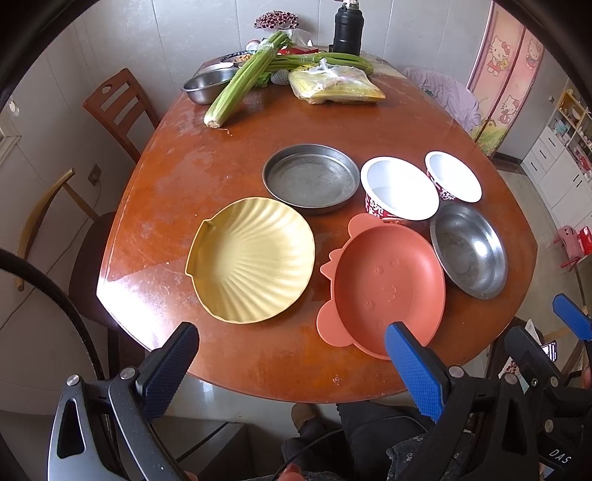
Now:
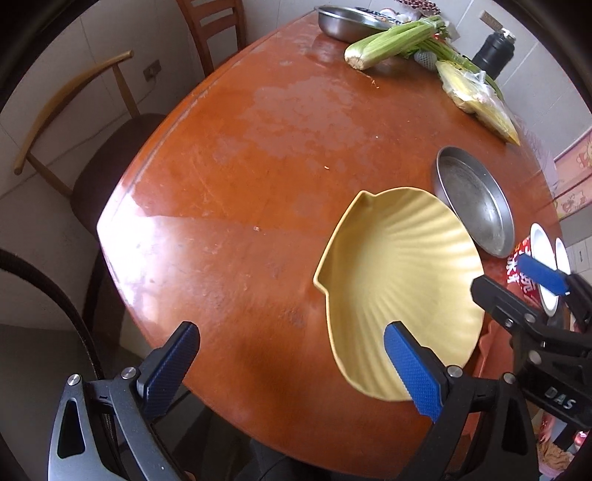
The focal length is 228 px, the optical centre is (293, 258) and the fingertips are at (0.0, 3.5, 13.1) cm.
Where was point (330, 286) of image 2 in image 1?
[199, 276]
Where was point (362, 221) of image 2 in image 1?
[212, 236]
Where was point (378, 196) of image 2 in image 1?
[214, 218]
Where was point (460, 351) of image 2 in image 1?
[300, 283]
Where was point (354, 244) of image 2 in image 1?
[212, 249]
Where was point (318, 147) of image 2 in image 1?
[190, 205]
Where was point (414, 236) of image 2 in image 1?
[252, 228]
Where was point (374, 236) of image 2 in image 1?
[224, 240]
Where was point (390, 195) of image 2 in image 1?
[222, 213]
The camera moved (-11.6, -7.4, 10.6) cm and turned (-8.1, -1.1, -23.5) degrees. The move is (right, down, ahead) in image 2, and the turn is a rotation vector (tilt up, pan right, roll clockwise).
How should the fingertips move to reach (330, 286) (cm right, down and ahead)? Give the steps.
Same point in image 1: (199, 276)
Lens distortion: too large to triangulate
Depth by eye ≈ 13.3 cm
Right of the camera = (x - centre x) × depth / focal length = (330 - 293) × 13.3 / 228 = 2.2 cm
Down from the camera = (y - centre y) × depth / focal length = (286 - 258) × 13.3 / 228 = 1.6 cm
Offset = (right, down, depth) - fingertips = (2.2, 1.6, 13.3) - (0.0, 3.5, 13.1) = (2.2, -1.9, 0.2) cm
Is that point where the fingertips would close? maybe
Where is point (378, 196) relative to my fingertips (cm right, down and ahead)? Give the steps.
Same point in image 1: (214, 218)
Lens distortion: too large to triangulate
Depth by eye ≈ 14.6 cm
Right of the camera ≈ 5.9 cm
Down from the camera ≈ -4.3 cm
Offset = (right, down, depth) - fingertips = (5.9, -4.3, 14.6) - (0.0, 3.5, 13.1) = (5.9, -7.8, 1.5) cm
Is that point where the fingertips would close? no
